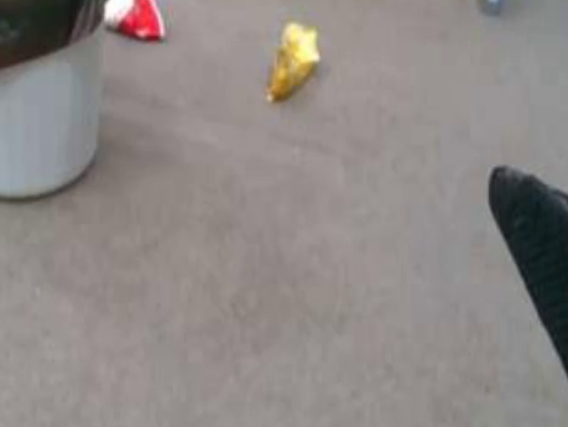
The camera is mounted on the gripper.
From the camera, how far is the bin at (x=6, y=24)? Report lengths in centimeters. Around 57.8 centimeters
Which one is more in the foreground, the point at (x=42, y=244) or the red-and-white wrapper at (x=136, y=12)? The point at (x=42, y=244)
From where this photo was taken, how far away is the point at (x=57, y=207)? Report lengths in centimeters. Around 65.4 centimeters
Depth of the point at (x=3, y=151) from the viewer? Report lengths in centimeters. Around 64.6 centimeters
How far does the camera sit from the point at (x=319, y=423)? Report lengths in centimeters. Around 50.5 centimeters
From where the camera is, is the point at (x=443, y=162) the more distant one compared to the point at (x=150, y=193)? Yes
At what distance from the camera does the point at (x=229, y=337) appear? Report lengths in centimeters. Around 55.5 centimeters
